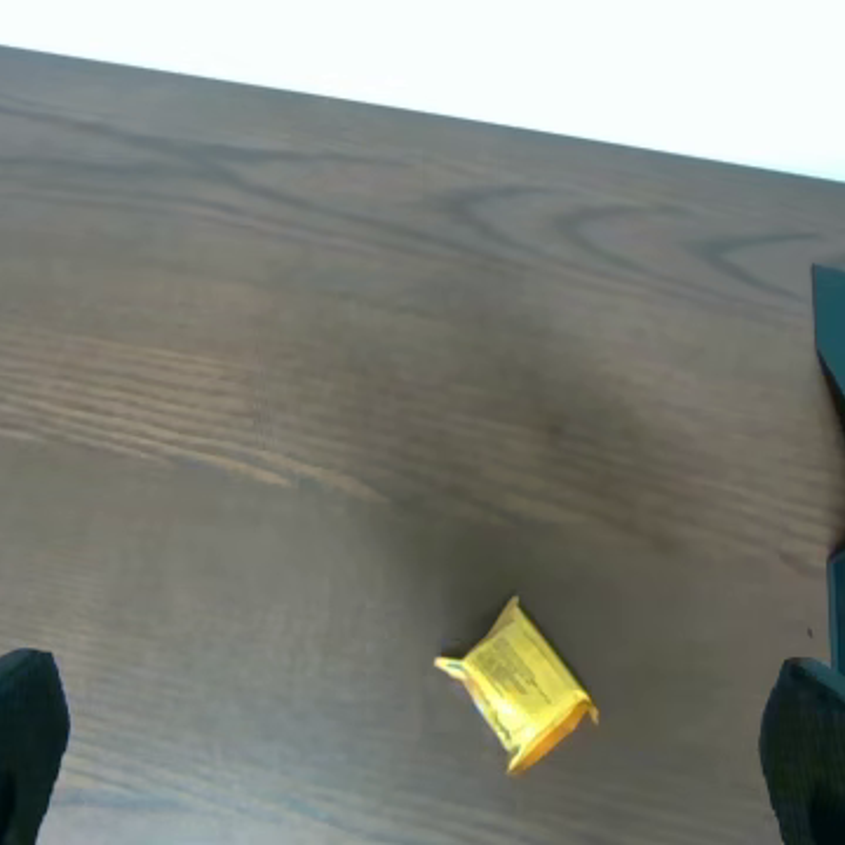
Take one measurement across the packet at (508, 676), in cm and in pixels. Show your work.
Real size ~ 6.3 cm
Edges: (483, 639), (555, 743)
Apparent size = sqrt((555 - 483)**2 + (743 - 639)**2) = 126 px
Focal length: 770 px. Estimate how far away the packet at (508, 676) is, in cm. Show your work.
Distance from the camera = focal length * real size / apparent size = 770 * 6.3 / 126 = 38.5 cm
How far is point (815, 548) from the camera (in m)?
0.468
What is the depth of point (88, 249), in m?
0.544
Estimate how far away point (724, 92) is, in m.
0.589
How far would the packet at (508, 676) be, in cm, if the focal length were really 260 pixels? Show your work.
Distance from the camera = focal length * real size / apparent size = 260 * 6.3 / 126 = 13.0 cm
